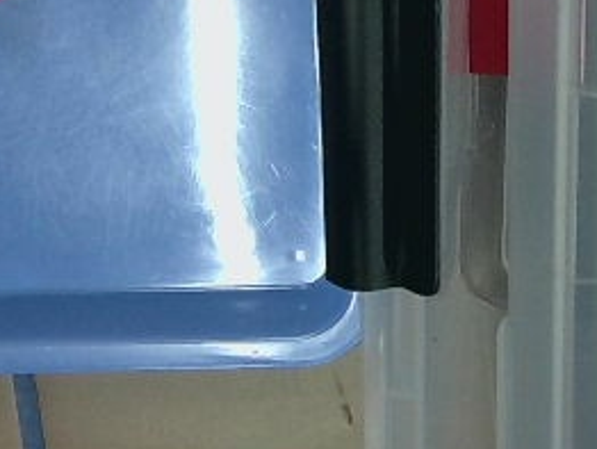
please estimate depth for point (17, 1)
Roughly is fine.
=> about 43 cm
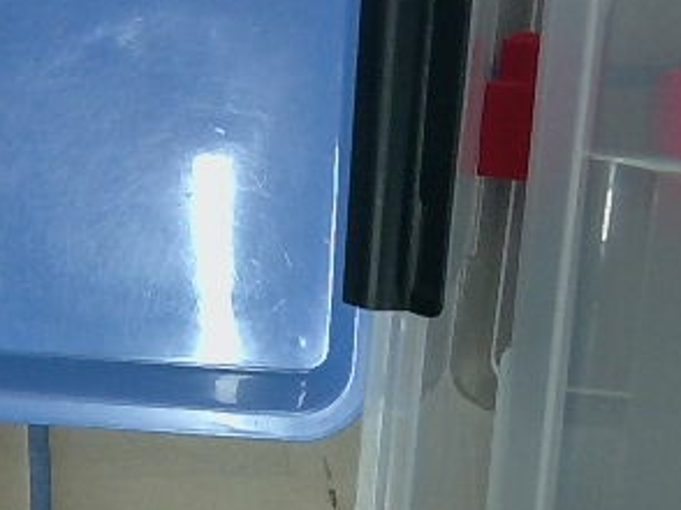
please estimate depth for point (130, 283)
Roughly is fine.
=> about 48 cm
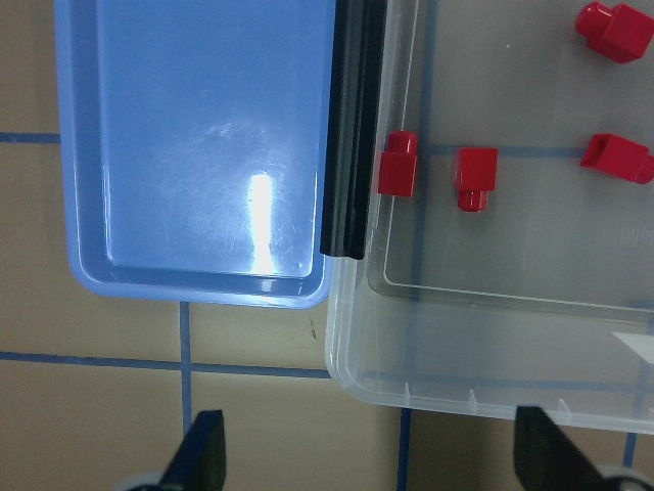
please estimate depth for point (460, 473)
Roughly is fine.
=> about 52 cm
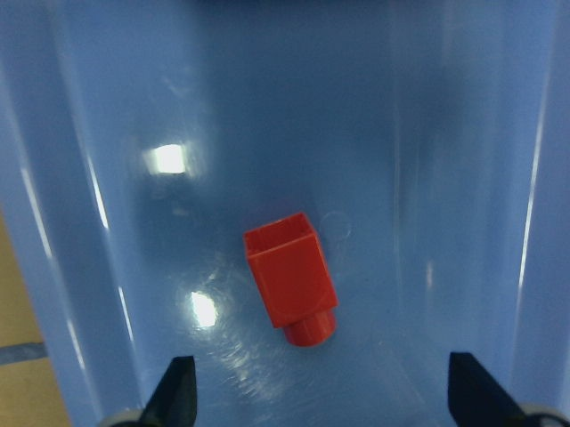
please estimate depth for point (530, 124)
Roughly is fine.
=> about 21 cm
